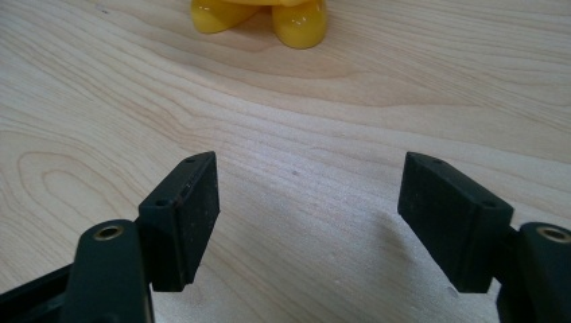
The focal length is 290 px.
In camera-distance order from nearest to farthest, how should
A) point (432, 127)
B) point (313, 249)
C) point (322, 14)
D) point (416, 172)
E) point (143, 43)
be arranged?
point (416, 172), point (313, 249), point (432, 127), point (322, 14), point (143, 43)

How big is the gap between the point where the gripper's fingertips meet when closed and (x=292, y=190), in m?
0.015

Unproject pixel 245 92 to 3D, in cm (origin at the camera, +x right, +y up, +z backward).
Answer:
(-2.1, 3.7, -15.6)

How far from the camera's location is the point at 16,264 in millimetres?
120

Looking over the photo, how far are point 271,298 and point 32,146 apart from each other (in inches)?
5.77

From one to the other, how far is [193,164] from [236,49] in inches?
4.33

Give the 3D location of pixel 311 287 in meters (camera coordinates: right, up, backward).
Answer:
(0.010, -0.045, -0.105)

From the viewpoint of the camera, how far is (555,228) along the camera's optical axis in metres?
0.064

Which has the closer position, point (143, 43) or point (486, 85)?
point (486, 85)

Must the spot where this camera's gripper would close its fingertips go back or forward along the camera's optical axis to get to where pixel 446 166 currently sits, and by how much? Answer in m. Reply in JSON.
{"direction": "back", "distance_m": 0.027}

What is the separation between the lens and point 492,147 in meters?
0.126

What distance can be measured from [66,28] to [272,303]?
23.2cm

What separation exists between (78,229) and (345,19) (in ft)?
0.590

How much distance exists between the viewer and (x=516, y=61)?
14.9 centimetres

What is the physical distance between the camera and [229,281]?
108mm

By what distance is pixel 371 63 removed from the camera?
0.517ft

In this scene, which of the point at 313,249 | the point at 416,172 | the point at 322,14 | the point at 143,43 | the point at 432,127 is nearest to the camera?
the point at 416,172

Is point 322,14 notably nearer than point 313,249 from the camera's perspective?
No

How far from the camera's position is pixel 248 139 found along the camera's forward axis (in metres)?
0.140

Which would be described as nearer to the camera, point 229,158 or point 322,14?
point 229,158

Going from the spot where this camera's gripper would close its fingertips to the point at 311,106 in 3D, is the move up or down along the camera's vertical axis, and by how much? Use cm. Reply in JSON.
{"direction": "up", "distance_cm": 3.4}

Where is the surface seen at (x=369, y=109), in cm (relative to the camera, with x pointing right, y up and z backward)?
(4.1, 2.5, -14.2)

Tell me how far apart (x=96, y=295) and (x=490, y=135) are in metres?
0.150

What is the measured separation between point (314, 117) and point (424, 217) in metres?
0.074

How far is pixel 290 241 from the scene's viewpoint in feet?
0.374

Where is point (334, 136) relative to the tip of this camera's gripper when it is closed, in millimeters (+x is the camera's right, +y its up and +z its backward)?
(14, 18, -24)

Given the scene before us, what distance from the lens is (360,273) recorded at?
10.6 cm
